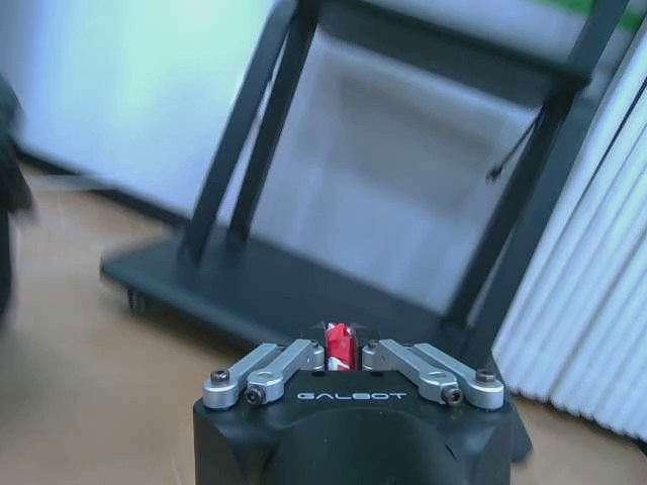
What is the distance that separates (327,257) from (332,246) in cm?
3.2

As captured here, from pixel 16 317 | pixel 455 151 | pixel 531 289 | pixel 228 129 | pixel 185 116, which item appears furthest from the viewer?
pixel 185 116

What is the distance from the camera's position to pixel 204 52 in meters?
0.943

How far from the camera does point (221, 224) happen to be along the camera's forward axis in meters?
1.021

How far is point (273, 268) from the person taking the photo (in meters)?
0.851

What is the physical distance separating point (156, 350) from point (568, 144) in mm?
716

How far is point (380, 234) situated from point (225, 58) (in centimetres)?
56.5

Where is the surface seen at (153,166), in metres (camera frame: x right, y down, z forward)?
(-0.434, -0.210, 1.030)

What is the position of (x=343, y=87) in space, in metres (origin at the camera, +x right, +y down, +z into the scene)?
(0.057, -0.368, 0.910)

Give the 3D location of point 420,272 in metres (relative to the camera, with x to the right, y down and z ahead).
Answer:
(0.250, 0.064, 0.975)

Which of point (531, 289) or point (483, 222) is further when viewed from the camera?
point (483, 222)

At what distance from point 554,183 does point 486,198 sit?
0.296 meters

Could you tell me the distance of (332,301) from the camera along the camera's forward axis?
0.799 m

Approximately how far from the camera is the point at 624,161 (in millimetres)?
716

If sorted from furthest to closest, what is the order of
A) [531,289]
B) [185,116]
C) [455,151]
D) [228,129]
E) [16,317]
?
[185,116], [455,151], [531,289], [228,129], [16,317]

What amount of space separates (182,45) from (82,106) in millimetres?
324

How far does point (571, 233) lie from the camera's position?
2.481 feet

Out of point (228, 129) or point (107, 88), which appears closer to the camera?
point (228, 129)

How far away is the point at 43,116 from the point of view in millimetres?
1053

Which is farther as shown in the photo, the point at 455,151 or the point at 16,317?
the point at 455,151

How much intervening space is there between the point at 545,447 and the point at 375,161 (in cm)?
67.2

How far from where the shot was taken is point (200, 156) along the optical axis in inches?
39.47

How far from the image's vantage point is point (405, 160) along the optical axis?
922mm
